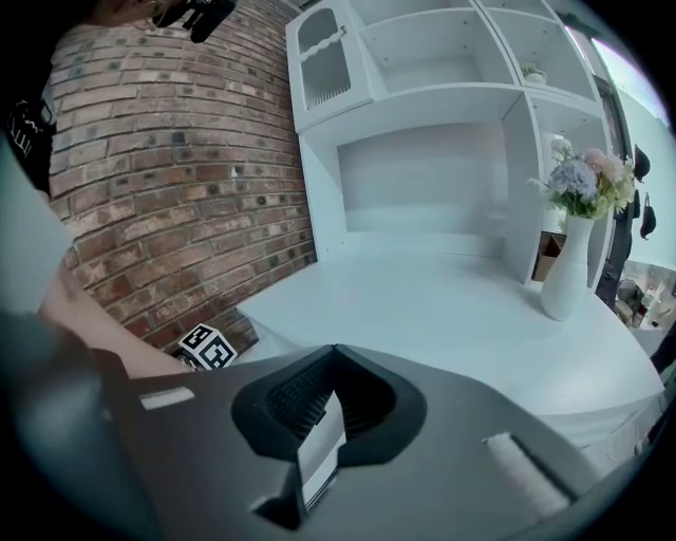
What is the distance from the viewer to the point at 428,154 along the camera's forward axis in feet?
1.755

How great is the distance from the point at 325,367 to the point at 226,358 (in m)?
0.263

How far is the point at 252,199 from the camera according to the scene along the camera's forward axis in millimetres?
512

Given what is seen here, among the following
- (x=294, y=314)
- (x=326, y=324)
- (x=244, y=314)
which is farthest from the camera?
(x=244, y=314)

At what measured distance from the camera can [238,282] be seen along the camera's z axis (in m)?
0.504

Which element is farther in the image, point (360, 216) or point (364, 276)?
point (360, 216)

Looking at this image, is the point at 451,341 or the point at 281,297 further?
the point at 281,297

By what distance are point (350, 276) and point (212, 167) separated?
0.555 metres

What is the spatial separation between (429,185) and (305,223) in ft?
1.950

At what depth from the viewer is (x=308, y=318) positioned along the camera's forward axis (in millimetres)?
317

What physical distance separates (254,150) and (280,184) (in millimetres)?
170

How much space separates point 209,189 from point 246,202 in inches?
5.28

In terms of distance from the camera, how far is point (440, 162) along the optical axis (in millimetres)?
521

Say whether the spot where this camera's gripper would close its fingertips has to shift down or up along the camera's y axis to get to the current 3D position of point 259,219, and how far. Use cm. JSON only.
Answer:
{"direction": "up", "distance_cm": 23.6}

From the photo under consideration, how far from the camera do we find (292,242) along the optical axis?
697 millimetres

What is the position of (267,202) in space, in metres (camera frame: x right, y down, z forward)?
(-0.264, -0.256, 0.566)

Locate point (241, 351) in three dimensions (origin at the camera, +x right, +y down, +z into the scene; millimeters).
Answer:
(-361, 318, 517)

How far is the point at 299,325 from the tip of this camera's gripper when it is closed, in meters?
0.210

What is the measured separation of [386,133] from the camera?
579 millimetres

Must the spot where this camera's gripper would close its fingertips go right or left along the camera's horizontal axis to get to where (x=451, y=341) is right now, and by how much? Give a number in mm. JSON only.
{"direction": "right", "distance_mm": 189}

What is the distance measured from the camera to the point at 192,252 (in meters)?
0.370

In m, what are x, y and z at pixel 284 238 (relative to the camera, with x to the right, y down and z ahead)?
(-0.219, -0.129, 0.659)

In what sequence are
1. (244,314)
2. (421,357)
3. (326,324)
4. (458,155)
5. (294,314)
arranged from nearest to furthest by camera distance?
(421,357) < (326,324) < (294,314) < (244,314) < (458,155)

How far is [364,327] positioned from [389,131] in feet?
2.361

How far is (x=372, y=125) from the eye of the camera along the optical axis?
45.6 centimetres

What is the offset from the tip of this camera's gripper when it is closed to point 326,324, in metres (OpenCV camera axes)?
(-0.010, 0.055, 0.186)

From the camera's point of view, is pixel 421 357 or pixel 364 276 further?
pixel 364 276
